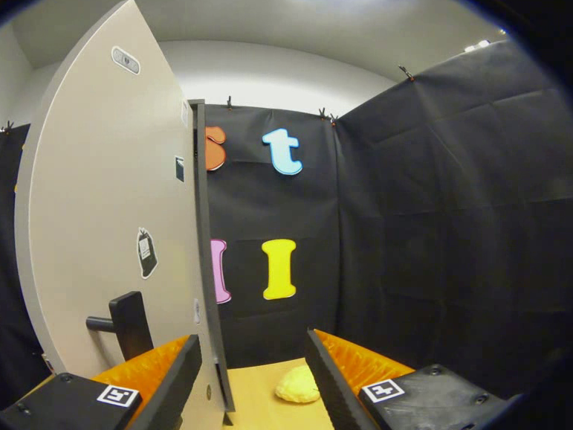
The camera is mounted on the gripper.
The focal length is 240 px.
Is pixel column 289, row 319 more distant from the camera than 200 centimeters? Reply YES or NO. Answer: NO.
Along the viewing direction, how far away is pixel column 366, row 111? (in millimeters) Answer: 920 millimeters.
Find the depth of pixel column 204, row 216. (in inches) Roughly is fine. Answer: 15 inches.
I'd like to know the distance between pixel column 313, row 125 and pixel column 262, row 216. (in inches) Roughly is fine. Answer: 25 inches.
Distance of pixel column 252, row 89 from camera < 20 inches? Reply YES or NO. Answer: NO.
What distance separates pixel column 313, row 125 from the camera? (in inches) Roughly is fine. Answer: 47 inches.
